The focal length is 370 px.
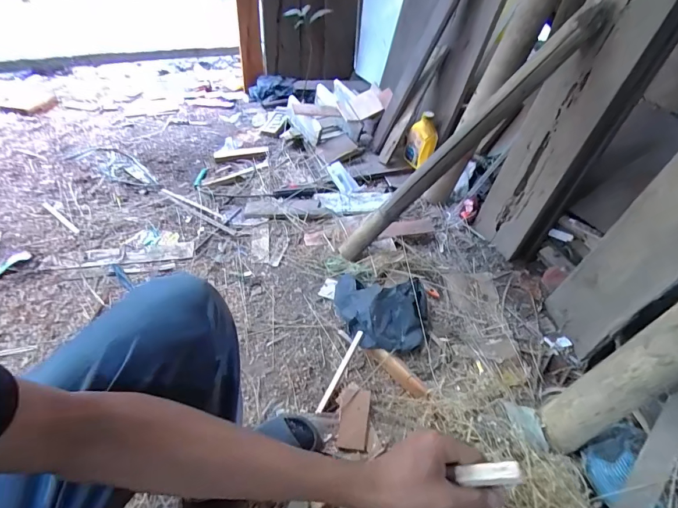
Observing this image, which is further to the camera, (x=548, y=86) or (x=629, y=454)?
(x=548, y=86)

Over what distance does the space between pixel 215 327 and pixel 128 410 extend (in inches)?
4.28

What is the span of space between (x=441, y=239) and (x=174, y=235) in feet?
2.694

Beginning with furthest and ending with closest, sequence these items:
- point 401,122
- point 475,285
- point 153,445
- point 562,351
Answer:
1. point 401,122
2. point 475,285
3. point 562,351
4. point 153,445

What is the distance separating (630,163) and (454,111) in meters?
0.573

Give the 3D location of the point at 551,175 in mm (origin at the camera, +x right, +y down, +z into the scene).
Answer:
(554, -206, 955)

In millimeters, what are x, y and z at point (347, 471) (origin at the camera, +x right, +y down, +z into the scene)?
(8, 190, 320)

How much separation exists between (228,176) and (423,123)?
0.737 metres

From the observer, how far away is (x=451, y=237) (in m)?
1.174

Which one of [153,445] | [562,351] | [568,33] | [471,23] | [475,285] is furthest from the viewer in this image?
[471,23]

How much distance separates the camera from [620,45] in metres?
0.774

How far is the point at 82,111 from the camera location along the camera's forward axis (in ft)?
5.480

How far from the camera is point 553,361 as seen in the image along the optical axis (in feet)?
2.865

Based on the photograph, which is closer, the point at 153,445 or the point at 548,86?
the point at 153,445

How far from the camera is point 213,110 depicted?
5.602 ft

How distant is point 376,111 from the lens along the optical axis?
1415 mm

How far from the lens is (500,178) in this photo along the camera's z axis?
1.116m

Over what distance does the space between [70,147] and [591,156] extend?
168.1 cm

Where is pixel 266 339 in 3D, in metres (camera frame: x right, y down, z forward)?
(-0.173, 0.204, 0.880)

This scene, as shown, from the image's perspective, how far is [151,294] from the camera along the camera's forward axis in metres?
0.389

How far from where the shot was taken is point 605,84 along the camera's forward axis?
0.806 m

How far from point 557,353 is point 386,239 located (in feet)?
1.736
